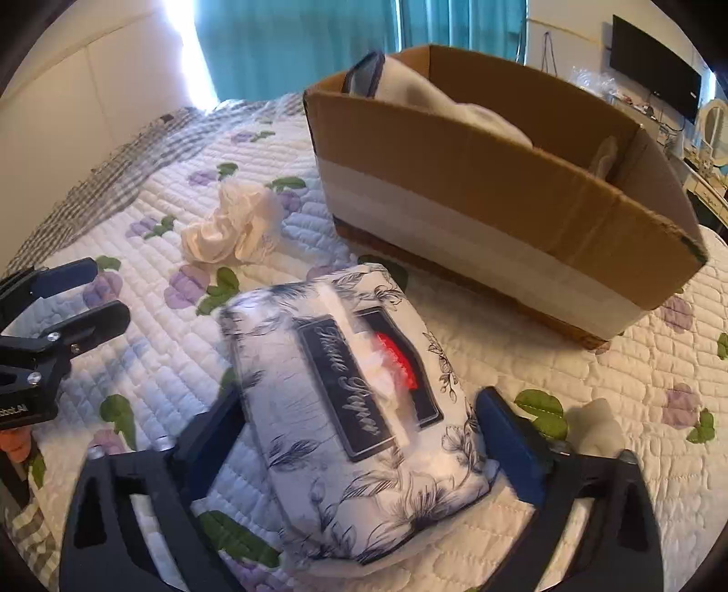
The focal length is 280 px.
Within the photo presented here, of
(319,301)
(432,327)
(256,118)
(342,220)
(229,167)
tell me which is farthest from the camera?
(256,118)

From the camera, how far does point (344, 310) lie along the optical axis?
0.10m

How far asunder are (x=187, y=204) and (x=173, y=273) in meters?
0.10

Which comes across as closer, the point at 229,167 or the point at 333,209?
the point at 333,209

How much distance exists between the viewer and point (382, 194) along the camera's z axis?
0.14 m

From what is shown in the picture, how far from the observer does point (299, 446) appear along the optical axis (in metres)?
0.07

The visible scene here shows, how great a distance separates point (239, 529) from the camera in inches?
3.55

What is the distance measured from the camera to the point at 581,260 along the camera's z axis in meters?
0.10

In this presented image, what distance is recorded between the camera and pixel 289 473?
6.4 cm

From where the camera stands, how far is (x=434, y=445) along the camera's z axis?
0.07m

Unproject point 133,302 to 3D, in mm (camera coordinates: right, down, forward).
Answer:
(-185, -3, 170)

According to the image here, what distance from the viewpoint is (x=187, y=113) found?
0.59 metres

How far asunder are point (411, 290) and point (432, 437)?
0.11 metres

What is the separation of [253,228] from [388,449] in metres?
0.17

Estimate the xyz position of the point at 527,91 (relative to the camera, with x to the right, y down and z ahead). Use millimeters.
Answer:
(145, -190, 161)

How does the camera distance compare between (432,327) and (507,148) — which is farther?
(432,327)

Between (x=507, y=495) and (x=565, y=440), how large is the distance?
48mm
